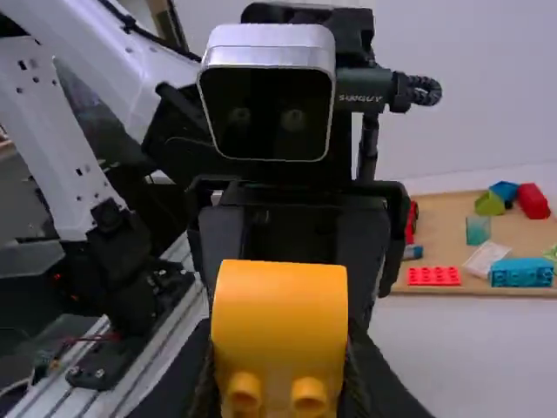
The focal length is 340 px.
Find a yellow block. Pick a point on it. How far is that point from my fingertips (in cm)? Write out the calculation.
Where the fingertips would meet: pixel (282, 338), depth ≈ 9.5 cm
Yellow block: pixel (280, 306), depth ≈ 8.1 cm
Forward = object depth − fingertip depth = 8.1 − 9.5 = -1.4 cm
Right of the fingertips ≈ 0.0 cm
Down from the fingertips ≈ -1.3 cm
Total distance = √(forward² + right² + down²) = √((-1.4)² + 0.0² + (-1.3)²) = 1.9 cm
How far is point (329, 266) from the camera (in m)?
0.09
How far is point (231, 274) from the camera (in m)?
0.09
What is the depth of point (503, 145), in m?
0.68
